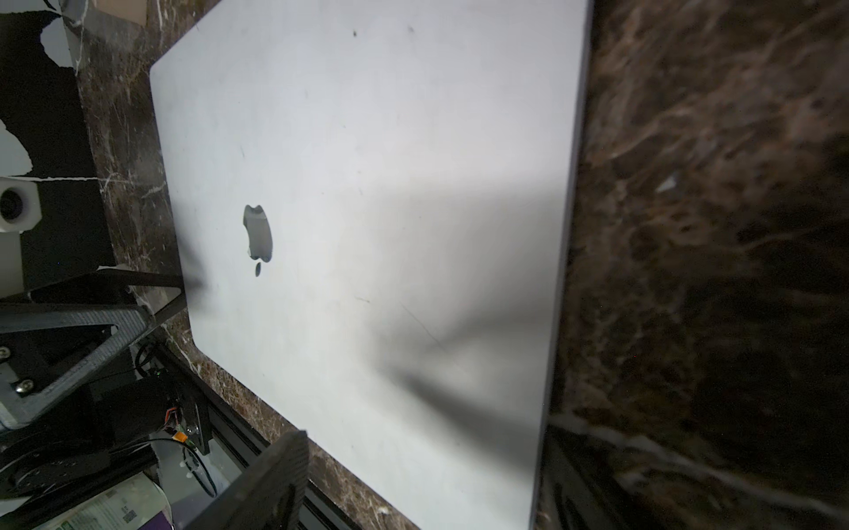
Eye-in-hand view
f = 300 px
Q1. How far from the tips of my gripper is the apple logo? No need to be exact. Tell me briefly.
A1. 15 cm away.

